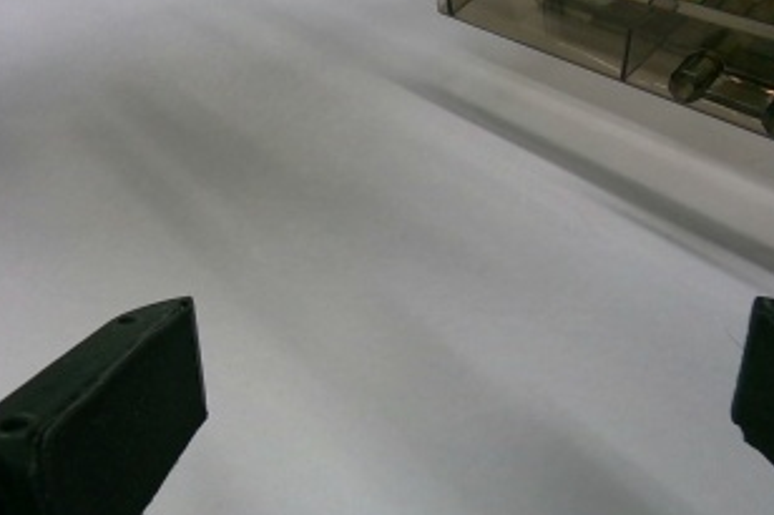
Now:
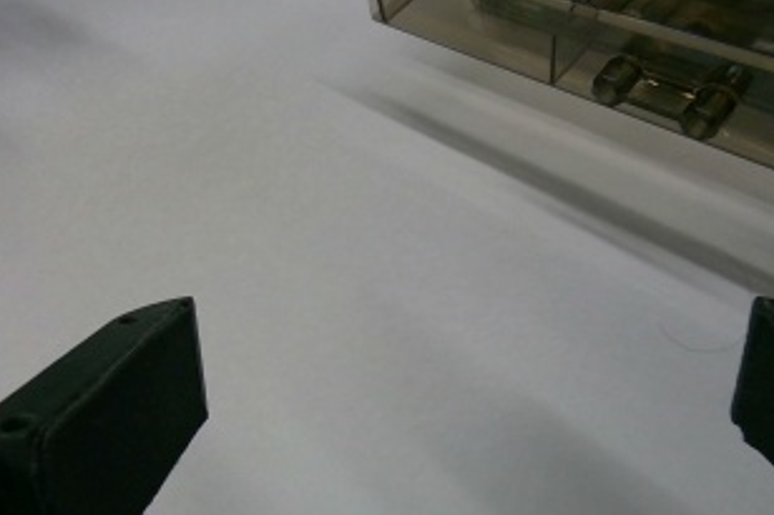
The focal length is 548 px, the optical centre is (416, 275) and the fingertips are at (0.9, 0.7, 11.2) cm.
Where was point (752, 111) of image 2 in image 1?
out of view
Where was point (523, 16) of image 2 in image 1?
[592, 14]
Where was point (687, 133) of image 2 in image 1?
[769, 132]
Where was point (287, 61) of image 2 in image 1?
[351, 52]
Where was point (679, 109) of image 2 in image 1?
[762, 106]
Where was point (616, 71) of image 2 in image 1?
[697, 66]
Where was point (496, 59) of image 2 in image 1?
[565, 54]
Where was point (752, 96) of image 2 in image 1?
out of view
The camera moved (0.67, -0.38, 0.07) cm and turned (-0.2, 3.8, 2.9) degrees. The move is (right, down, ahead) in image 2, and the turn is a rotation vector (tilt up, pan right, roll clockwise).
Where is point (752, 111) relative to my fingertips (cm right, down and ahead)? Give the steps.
In image 1: out of view, so can't triangulate
Estimated depth: about 13.5 cm
Right of the camera = (x - centre x) * depth / focal length = (752 - 416) * 13.5 / 548 = 8.3 cm
Down from the camera = (y - centre y) * depth / focal length = (111 - 275) * 13.5 / 548 = -4.0 cm
From the fingertips = (right, down, depth) - fingertips = (8.3, -4.0, 13.5) - (0.9, 0.7, 11.2) = (7.4, -4.7, 2.3) cm
Is that point where the fingertips would close? no
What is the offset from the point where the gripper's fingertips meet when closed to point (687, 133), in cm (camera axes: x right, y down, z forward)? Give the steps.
In image 1: (769, 132)
Lens distortion: small
Without the rotation = (769, 132) rotated by (0.2, -3.8, -2.9) degrees = (713, 119)
Parallax in x = 713 - 687 = 26 px
Pixels from centre = 713 - 416 = 297 px
Depth = (focal length * move right - pixels from centre * move ahead) / parallax = (548 * 0.67 - 297 * 0.07) / 26 = (367.16 - 20.79) / 26 = 346.37 / 26 = 13.3 cm
Right of the camera = (x - centre x) * depth / focal length = (687 - 416) * 13.3 / 548 = 6.6 cm
Down from the camera = (y - centre y) * depth / focal length = (133 - 275) * 13.3 / 548 = -3.4 cm
From the fingertips = (right, down, depth) - fingertips = (6.6, -3.4, 13.3) - (0.9, 0.7, 11.2) = (5.7, -4.1, 2.1) cm
Is that point where the fingertips would close? no
